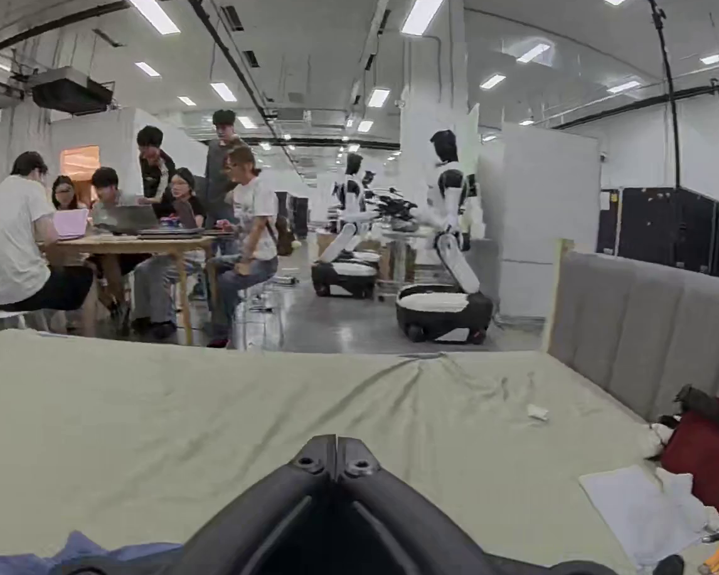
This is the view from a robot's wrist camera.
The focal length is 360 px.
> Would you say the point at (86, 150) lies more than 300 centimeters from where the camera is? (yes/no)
yes
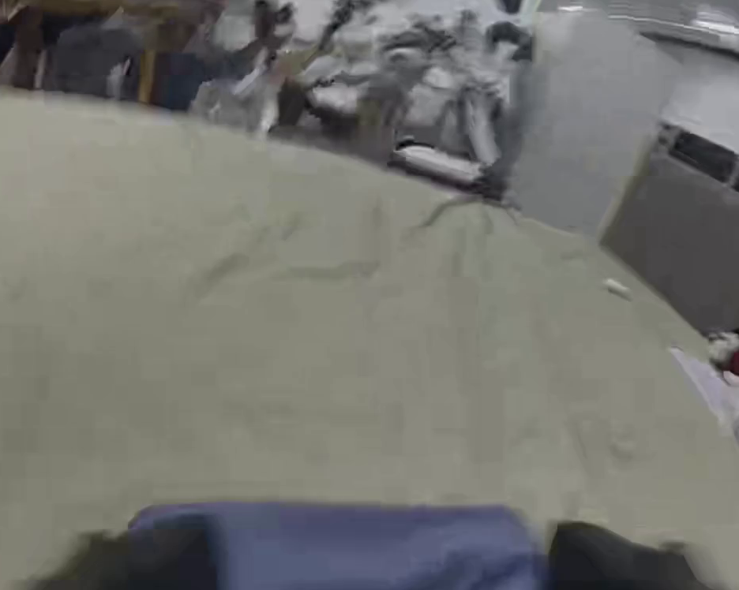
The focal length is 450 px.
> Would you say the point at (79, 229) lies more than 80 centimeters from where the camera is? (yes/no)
no
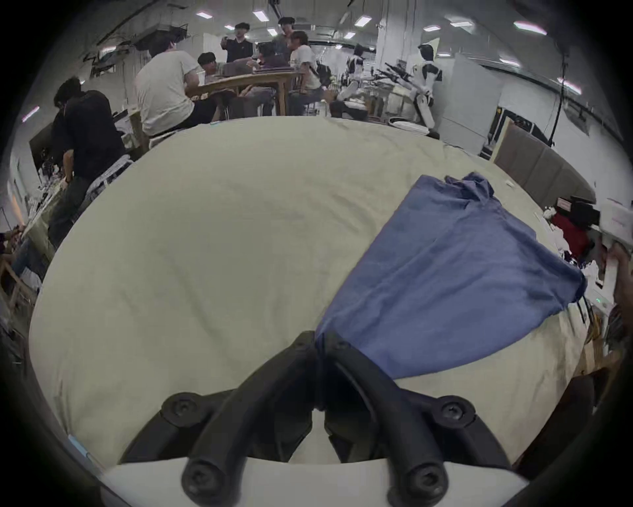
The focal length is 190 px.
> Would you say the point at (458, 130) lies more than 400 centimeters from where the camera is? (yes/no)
no
